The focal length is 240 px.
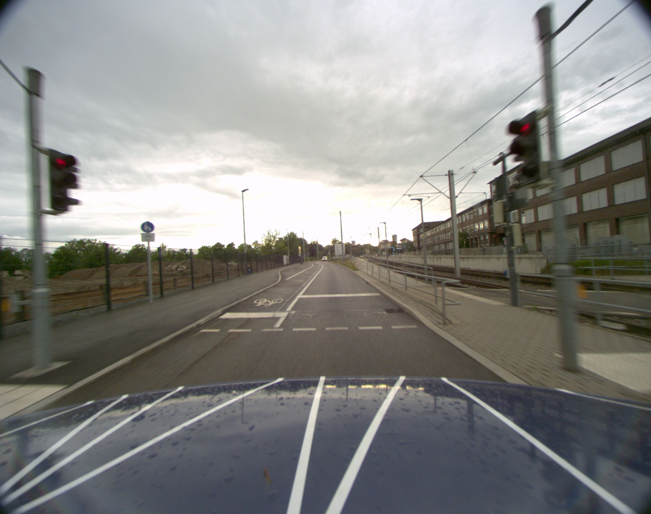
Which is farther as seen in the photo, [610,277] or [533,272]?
[533,272]

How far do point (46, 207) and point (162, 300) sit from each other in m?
7.36

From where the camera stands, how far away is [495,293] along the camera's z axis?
9.32m

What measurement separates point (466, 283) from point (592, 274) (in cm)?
614

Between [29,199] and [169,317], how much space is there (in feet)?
14.2

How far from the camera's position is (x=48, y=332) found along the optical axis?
5520mm

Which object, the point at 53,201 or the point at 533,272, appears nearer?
the point at 53,201

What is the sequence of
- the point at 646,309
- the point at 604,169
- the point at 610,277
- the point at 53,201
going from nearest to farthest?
1. the point at 53,201
2. the point at 646,309
3. the point at 610,277
4. the point at 604,169

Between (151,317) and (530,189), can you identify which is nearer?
(530,189)

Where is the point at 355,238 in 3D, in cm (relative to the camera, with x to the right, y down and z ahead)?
(521, -316, 4121)

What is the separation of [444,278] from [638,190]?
33519mm

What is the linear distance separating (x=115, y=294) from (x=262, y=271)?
1686 centimetres

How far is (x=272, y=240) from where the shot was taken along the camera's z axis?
7881 centimetres

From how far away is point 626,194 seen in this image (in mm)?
29655

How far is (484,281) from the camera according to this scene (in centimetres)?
1344

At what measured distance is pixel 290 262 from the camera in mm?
52082

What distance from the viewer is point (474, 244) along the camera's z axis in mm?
68551

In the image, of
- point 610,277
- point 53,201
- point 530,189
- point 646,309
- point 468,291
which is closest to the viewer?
point 530,189

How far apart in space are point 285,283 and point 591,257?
17409mm

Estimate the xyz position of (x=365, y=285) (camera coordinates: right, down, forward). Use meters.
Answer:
(2.10, 1.50, 12.42)

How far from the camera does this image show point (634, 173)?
94.0ft

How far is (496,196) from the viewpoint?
22.6 ft

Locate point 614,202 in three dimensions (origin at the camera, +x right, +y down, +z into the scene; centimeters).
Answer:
(3727, -696, 3086)
